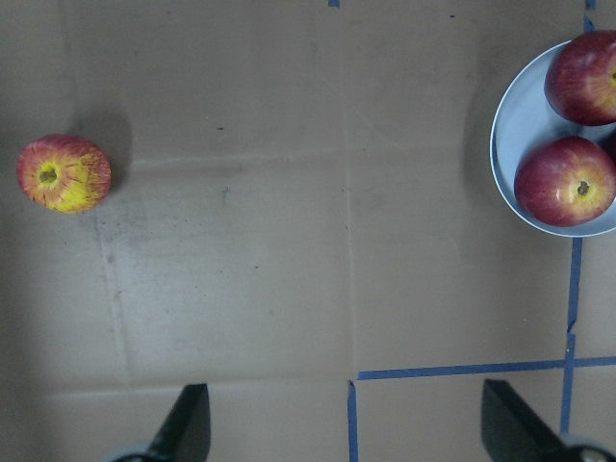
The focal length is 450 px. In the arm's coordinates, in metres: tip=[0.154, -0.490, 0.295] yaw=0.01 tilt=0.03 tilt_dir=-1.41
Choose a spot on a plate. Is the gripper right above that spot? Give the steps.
Plate: at (526, 122)
Where the gripper would land: (322, 249)
Offset right in the image ~ 0.196 m
Offset up in the image ~ 0.121 m
Image right, in the arm's axes = (cos(yaw), sin(yaw)) = (cos(0.01), sin(0.01)) = (1.000, 0.010)
Image up, in the arm's axes = (-sin(yaw), cos(yaw)) = (-0.010, 1.000)
Move = offset right * image right + offset up * image up = 0.196 * (1.000, 0.010) + 0.121 * (-0.010, 1.000) = (0.195, 0.123) m
New position = tip + move = (0.154, -0.490) + (0.195, 0.123) = (0.349, -0.367) m
Length of the move = sqrt(0.195**2 + 0.123**2) = 0.231 m
Lined up (within 0.02 m)? 0.231 >= 0.02, so no
